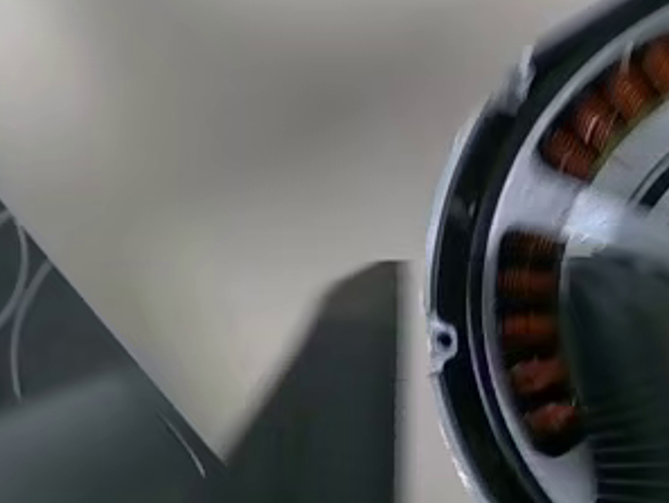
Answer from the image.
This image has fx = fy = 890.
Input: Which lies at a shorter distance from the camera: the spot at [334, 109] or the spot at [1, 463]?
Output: The spot at [334, 109]
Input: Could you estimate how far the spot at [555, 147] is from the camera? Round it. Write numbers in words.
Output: Ten centimetres
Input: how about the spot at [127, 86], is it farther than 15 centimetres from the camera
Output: Yes
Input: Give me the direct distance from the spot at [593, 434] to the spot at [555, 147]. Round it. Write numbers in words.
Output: Three centimetres
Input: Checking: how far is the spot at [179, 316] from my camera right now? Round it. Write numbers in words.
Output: Eighteen centimetres
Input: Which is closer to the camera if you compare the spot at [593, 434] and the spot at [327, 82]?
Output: The spot at [593, 434]
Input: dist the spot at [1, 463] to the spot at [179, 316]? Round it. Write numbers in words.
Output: Twenty-one centimetres
